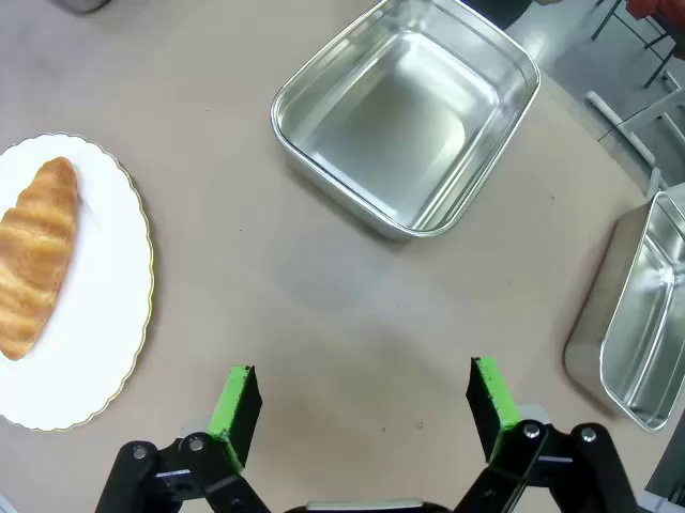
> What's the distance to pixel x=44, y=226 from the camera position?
20.0 centimetres
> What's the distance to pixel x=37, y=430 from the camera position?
20.5 centimetres
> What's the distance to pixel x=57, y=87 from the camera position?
24.7 centimetres
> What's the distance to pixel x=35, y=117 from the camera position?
24.2 centimetres
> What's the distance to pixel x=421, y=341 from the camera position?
25.9 centimetres
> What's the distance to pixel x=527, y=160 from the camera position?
28.9 centimetres
